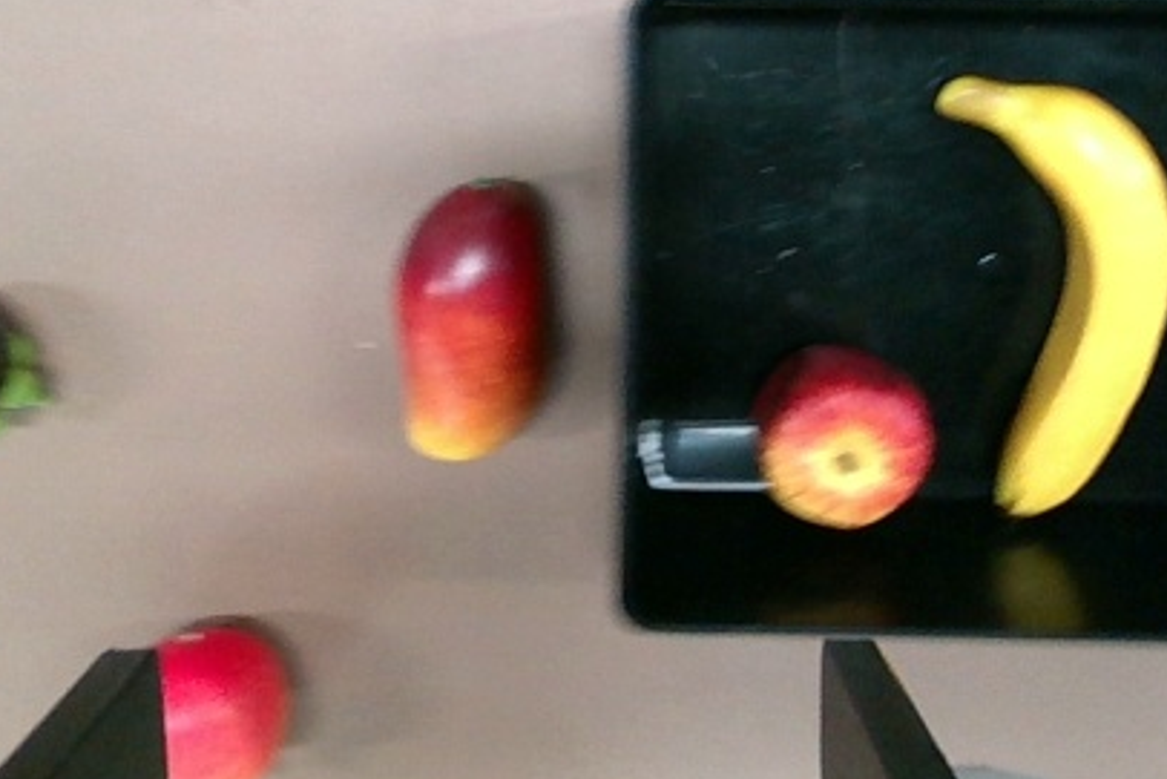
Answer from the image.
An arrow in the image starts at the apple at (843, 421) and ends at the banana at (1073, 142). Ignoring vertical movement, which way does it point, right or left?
right

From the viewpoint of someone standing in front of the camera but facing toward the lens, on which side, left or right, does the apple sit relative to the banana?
right

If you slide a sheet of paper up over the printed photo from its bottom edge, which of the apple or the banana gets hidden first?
the apple

